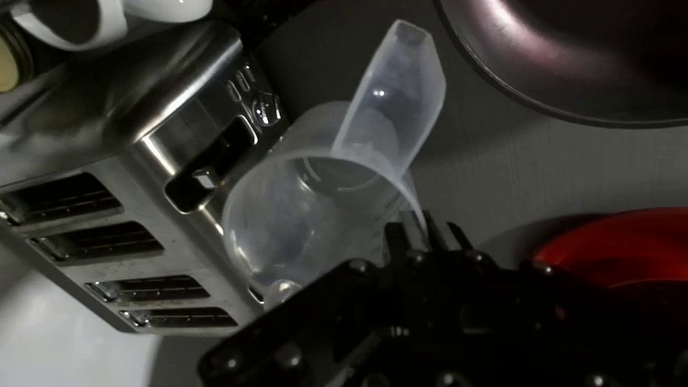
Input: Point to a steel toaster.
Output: (177, 160)
